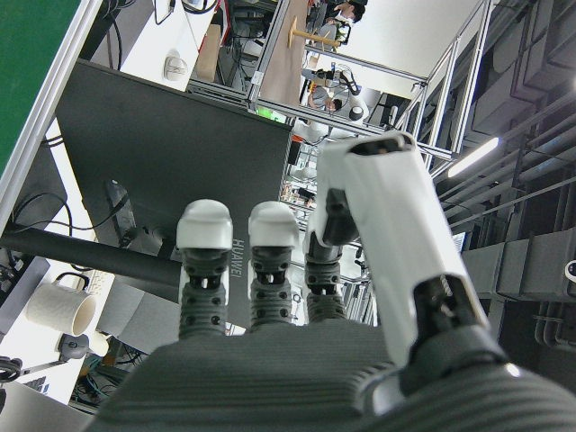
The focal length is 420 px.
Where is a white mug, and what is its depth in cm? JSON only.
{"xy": [60, 308], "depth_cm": 77.0}
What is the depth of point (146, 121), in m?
0.512
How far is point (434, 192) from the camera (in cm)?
11.1
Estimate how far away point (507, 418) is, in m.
0.072
